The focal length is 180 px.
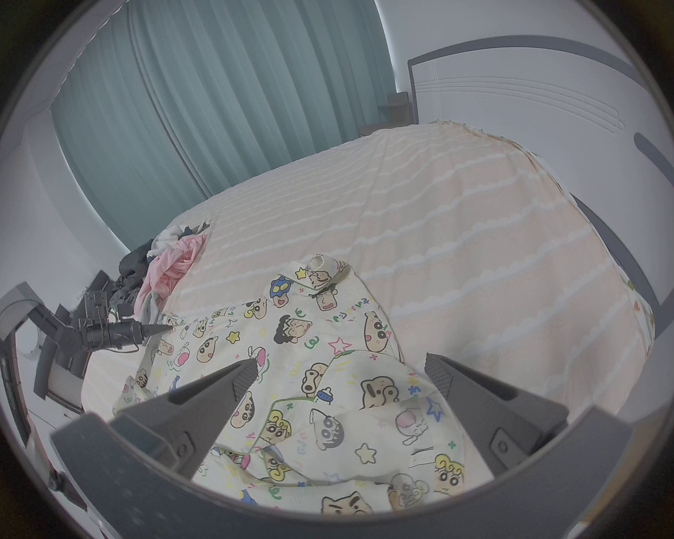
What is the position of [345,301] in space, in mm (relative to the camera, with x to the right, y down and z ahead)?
(13, 44, 252)

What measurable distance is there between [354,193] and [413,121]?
0.979 m

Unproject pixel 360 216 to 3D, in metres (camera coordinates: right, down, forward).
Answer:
(0.053, -0.119, 0.396)

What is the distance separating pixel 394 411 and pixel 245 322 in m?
0.252

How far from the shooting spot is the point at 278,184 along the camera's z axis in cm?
77.6

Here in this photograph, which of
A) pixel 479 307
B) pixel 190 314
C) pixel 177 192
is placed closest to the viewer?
pixel 479 307

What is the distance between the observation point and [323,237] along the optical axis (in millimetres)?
392

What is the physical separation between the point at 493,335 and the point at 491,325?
1.3 cm

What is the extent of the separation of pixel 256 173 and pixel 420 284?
1.549 m

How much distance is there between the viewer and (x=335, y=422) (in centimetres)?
15.5

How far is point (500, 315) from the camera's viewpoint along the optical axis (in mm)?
171

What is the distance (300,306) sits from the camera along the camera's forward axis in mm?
280

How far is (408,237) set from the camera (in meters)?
0.307

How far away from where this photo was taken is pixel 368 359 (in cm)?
19.2

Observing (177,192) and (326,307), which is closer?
(326,307)

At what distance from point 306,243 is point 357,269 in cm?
14.9

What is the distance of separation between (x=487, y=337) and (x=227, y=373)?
0.807 feet

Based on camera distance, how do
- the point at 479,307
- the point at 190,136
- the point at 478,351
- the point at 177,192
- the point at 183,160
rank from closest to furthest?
the point at 478,351
the point at 479,307
the point at 190,136
the point at 183,160
the point at 177,192

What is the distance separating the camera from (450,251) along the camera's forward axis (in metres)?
0.250

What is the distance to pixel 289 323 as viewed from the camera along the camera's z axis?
259 millimetres

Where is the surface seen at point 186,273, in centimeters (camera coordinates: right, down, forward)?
(-47.7, 1.1, 47.8)

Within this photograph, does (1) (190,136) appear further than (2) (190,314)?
Yes

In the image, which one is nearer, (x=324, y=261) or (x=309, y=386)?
(x=309, y=386)
